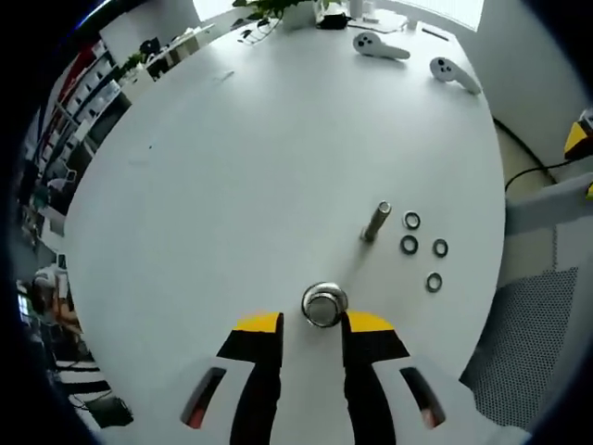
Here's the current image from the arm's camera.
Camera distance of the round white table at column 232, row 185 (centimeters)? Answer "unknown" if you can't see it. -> 21.8
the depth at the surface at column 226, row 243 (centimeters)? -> 19.4
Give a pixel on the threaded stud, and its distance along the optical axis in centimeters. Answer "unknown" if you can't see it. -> column 375, row 222, 14.2 cm
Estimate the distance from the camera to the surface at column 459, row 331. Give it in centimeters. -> 13.7
